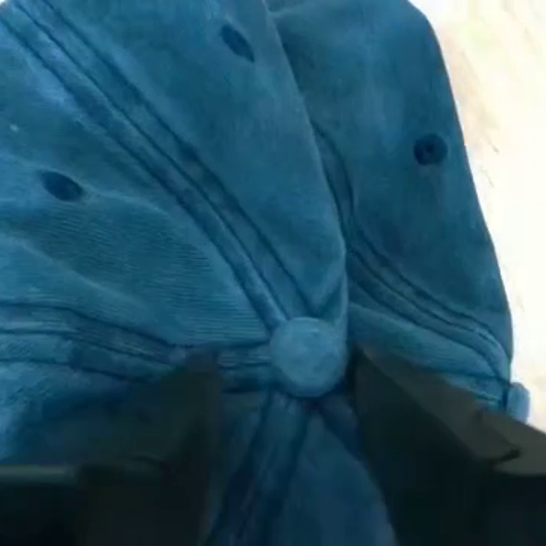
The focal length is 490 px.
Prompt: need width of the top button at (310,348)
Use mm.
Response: 16 mm

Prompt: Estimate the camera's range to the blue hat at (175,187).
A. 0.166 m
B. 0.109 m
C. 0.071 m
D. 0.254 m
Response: B.

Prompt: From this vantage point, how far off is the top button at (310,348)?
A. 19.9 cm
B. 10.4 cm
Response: B.

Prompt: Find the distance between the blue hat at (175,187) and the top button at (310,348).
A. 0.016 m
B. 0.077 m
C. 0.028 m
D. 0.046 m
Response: D.

